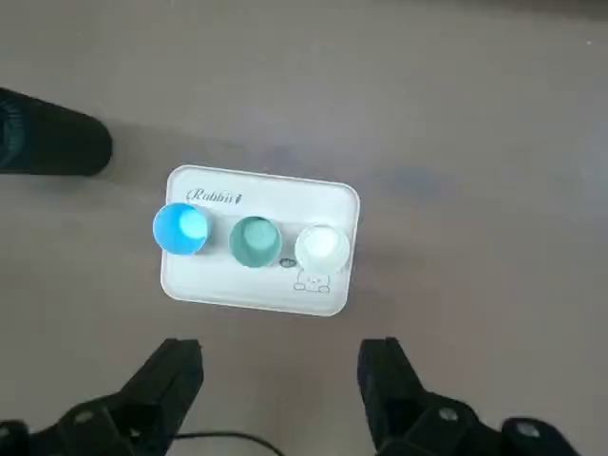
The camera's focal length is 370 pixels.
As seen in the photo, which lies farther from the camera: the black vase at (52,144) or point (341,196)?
I think point (341,196).
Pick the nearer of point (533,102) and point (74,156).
Point (74,156), I think.
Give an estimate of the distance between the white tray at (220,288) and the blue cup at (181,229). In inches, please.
The distance is about 4.8 inches.
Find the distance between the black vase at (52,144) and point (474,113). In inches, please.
approx 23.6 inches
